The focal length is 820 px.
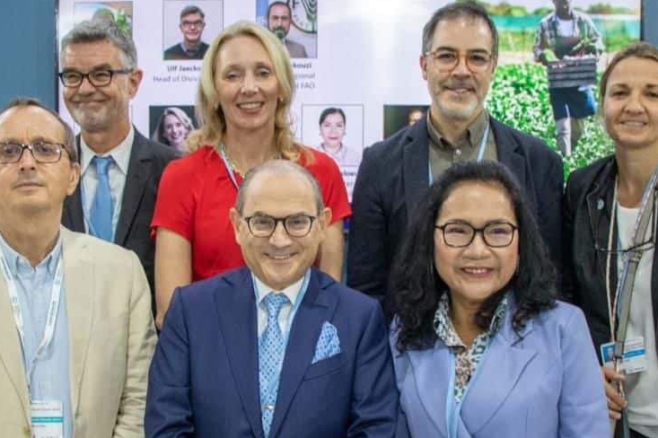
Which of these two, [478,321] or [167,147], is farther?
[167,147]

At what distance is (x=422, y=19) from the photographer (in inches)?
156

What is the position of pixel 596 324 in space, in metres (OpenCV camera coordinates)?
(0.75, 0.30, 2.30)

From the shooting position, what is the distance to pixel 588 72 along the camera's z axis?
388 centimetres

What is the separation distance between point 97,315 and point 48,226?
0.83 feet

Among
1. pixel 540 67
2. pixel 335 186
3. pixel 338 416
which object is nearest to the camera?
pixel 338 416

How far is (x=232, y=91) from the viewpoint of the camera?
2.42 meters

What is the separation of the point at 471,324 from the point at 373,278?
1.70 ft

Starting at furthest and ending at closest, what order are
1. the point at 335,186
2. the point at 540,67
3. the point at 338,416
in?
the point at 540,67 > the point at 335,186 > the point at 338,416

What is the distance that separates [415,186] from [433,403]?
0.77 metres

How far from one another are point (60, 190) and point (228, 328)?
1.82 feet

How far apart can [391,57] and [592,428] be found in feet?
8.13

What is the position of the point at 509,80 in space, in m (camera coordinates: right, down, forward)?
(0.85, -0.65, 3.93)

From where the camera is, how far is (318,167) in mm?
2447

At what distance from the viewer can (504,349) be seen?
190 cm

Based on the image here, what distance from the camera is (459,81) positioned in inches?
97.8

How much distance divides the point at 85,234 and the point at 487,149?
1.23 meters

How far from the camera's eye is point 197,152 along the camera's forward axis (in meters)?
2.49

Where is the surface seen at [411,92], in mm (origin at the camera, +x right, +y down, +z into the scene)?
(393, -599, 3978)

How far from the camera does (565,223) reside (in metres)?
2.53

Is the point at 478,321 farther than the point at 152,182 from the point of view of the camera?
No

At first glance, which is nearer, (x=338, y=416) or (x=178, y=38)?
(x=338, y=416)

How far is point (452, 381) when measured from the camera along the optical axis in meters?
1.91
